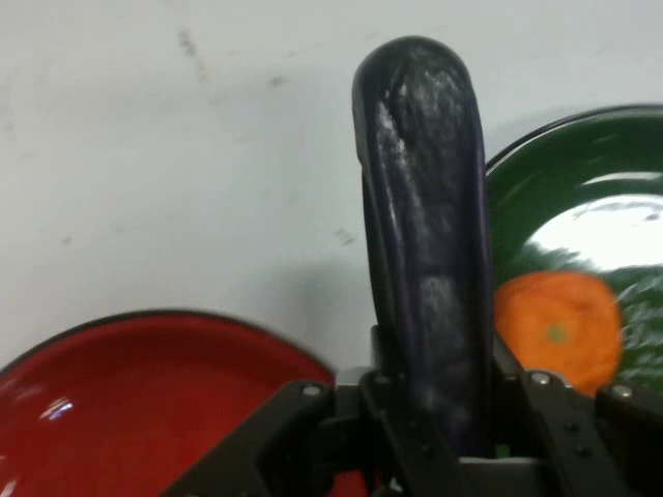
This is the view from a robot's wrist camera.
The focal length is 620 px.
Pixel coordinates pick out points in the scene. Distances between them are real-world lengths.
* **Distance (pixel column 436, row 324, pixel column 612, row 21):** 11 inches
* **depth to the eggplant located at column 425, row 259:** 6 inches
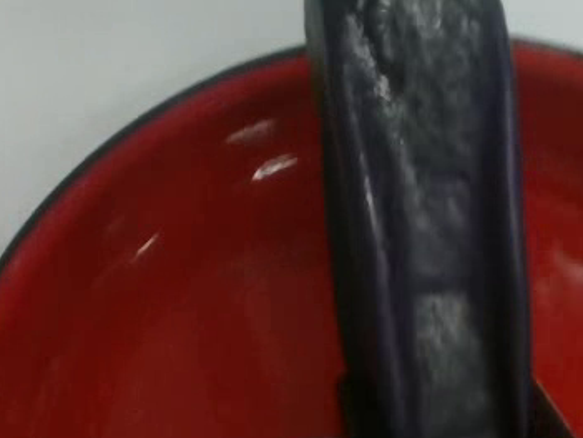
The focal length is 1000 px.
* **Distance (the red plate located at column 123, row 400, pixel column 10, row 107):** 4 inches
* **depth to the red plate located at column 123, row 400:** 11 inches
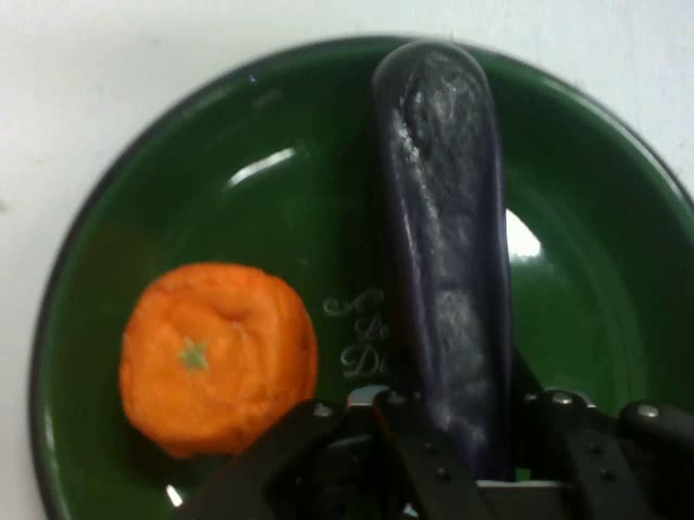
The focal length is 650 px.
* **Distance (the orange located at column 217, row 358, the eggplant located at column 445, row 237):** 3 inches
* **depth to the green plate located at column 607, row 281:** 9 inches
